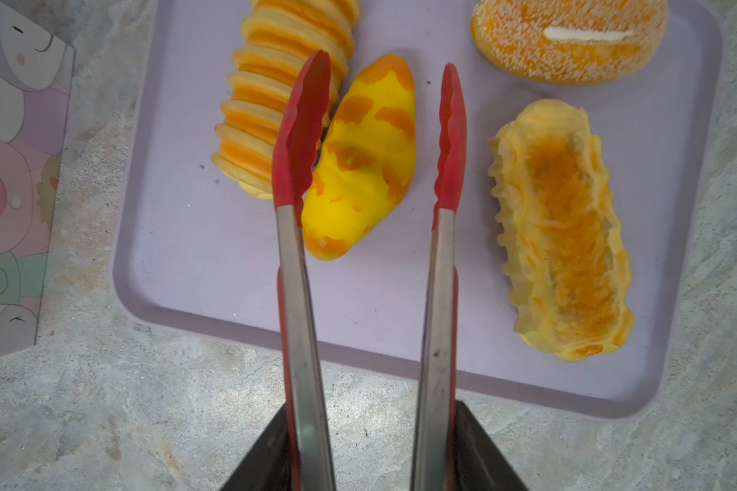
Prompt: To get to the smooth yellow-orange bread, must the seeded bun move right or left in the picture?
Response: left

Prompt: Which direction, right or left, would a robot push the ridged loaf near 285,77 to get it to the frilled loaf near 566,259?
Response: right

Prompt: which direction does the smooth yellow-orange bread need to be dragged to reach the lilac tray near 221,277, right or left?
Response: left

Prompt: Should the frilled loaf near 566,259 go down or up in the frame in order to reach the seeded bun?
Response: up

